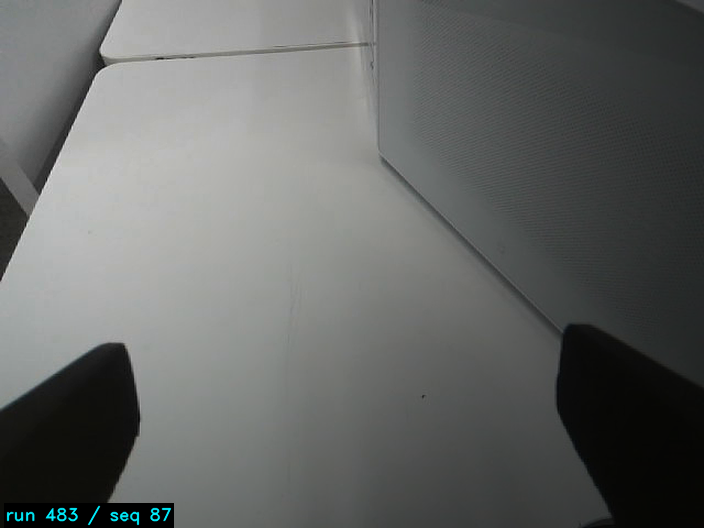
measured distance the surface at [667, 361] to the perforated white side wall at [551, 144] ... 145 mm.
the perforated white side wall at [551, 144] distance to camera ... 333 mm.
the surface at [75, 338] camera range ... 440 mm.
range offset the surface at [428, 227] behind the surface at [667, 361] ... 174 mm.
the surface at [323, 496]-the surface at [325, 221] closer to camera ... The surface at [323, 496].
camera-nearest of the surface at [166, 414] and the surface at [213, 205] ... The surface at [166, 414].
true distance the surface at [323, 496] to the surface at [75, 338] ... 239 mm.
